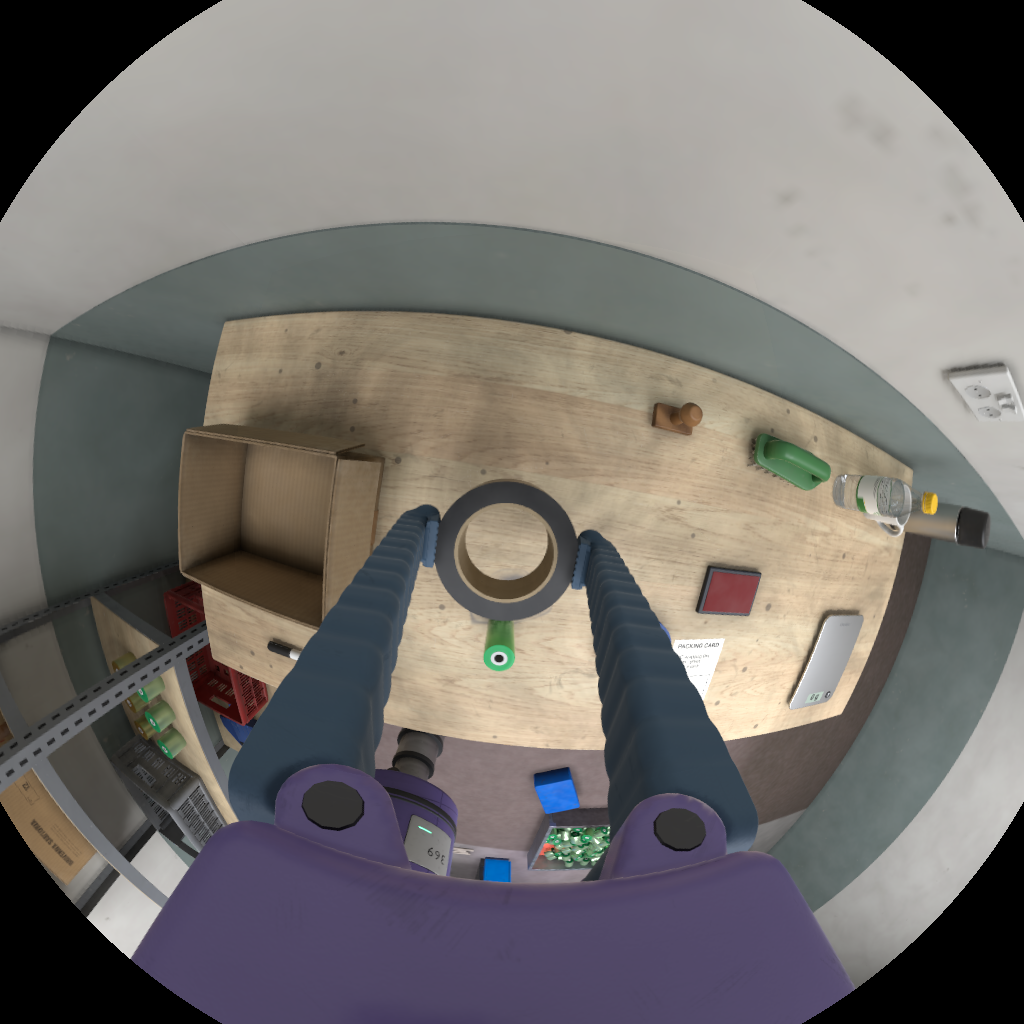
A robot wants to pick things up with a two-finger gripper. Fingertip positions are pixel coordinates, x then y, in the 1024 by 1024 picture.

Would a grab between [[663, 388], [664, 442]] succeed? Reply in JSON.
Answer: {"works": false, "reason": "misses"}

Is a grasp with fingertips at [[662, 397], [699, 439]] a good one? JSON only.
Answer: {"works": true}

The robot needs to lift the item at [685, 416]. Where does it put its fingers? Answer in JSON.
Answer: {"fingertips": [[676, 398], [687, 436]]}

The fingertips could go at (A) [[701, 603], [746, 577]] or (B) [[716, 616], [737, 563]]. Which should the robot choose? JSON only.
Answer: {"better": "B", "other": "too_narrow"}

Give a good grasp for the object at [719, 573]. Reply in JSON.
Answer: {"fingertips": [[721, 617], [736, 563]]}

